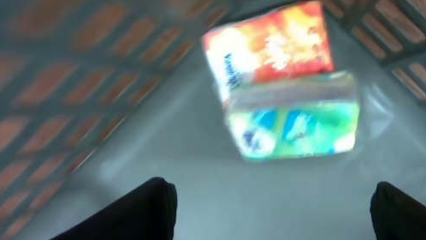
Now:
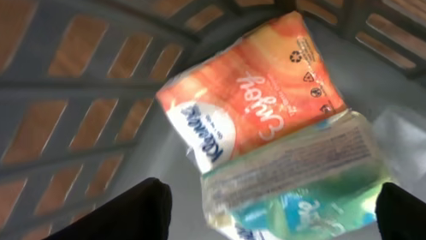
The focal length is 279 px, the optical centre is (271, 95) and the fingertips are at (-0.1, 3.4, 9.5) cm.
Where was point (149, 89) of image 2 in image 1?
[198, 32]
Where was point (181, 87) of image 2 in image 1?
[223, 35]
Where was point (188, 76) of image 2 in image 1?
[231, 28]
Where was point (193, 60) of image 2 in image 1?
[233, 18]
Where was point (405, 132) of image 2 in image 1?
[369, 105]
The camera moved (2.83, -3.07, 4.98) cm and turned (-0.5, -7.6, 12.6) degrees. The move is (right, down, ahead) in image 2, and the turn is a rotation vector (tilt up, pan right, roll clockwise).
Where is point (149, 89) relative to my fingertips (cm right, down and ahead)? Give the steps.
In image 1: (198, 32)
Lens distortion: small
With the camera's turn undone = (198, 32) rotated by (0.5, 7.6, -12.6) degrees = (224, 44)
Parallax in x = 224 - 149 = 75 px
Pixels from centre = 224 - 271 = -47 px
Depth = (focal length · move right - pixels from centre · move ahead) / parallax = (279 · 2.83 - (-47) · 4.98) / 75 = (789.57 - (-234.06)) / 75 = 1023.63 / 75 = 13.6 cm
Right of the camera = (x - centre x) · depth / focal length = (149 - 271) · 13.6 / 279 = -5.9 cm
Down from the camera = (y - centre y) · depth / focal length = (89 - 95) · 13.6 / 279 = -0.3 cm
From the fingertips = (right, down, depth) - fingertips = (-5.9, -0.3, 13.6) - (-0.1, 3.4, 9.5) = (-5.8, -3.7, 4.1) cm
Between the fingers? no
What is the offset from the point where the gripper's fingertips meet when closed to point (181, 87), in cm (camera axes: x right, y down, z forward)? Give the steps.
In image 1: (223, 35)
Lens distortion: small
With the camera's turn undone = (223, 35) rotated by (0.5, 7.6, -12.6) degrees = (248, 41)
Parallax in x = 248 - 181 = 67 px
Pixels from centre = 248 - 271 = -23 px
Depth = (focal length · move right - pixels from centre · move ahead) / parallax = (279 · 2.83 - (-23) · 4.98) / 67 = (789.57 - (-114.54)) / 67 = 904.11 / 67 = 13.5 cm
Right of the camera = (x - centre x) · depth / focal length = (181 - 271) · 13.5 / 279 = -4.4 cm
Down from the camera = (y - centre y) · depth / focal length = (87 - 95) · 13.5 / 279 = -0.4 cm
From the fingertips = (right, down, depth) - fingertips = (-4.4, -0.4, 13.5) - (-0.1, 3.4, 9.5) = (-4.3, -3.8, 4.0) cm
Between the fingers? no
